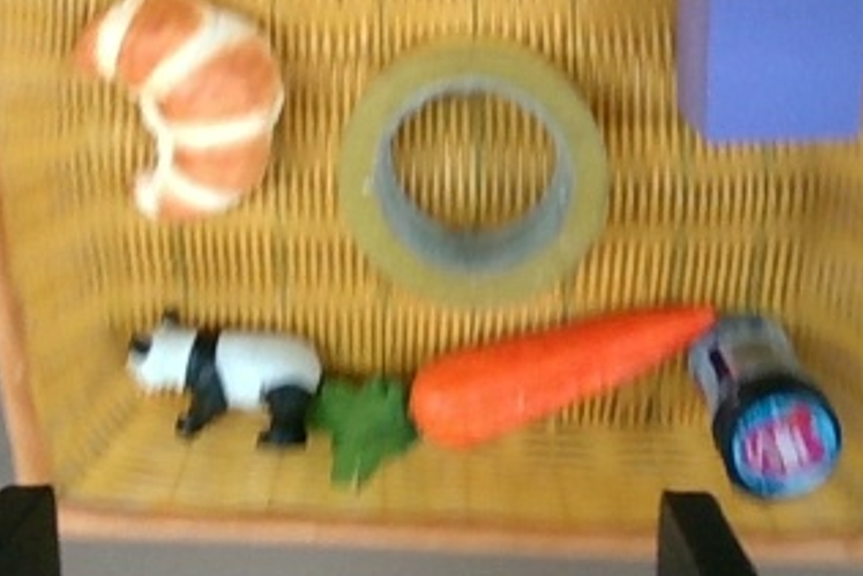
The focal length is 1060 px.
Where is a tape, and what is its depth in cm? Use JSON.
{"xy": [454, 266], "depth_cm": 44.9}
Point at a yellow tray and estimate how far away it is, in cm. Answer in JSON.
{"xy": [831, 238], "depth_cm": 47.4}
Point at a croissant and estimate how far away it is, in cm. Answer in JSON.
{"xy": [192, 64], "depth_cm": 43.1}
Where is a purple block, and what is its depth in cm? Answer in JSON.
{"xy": [771, 47], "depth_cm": 40.2}
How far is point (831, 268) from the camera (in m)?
0.47
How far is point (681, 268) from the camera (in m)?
0.49
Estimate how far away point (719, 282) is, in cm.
48.8
